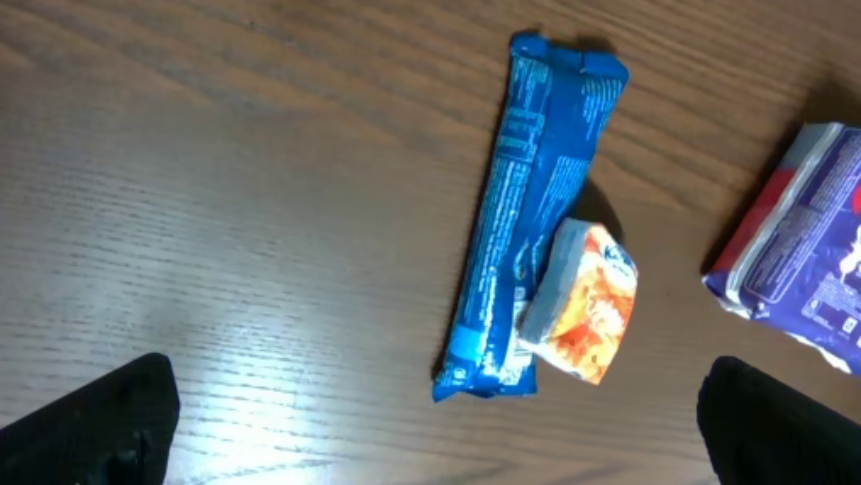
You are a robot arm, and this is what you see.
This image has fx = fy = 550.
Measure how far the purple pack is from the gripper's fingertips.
307 mm.
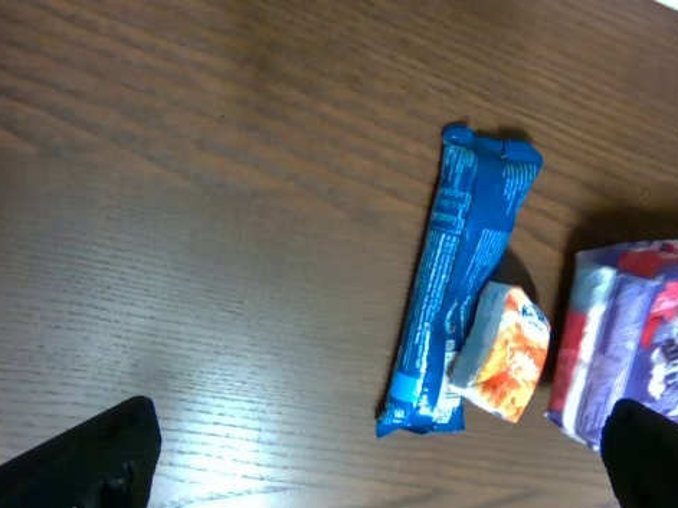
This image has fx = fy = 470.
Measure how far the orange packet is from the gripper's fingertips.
195 mm.
